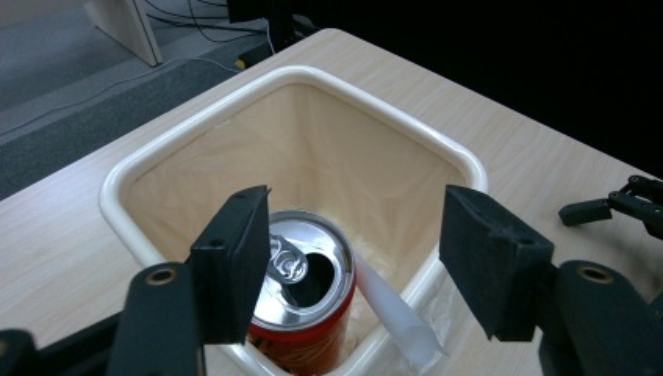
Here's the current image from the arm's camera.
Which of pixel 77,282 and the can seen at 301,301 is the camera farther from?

Pixel 77,282.

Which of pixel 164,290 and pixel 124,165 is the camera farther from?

Pixel 124,165.

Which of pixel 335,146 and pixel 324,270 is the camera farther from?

Pixel 335,146.

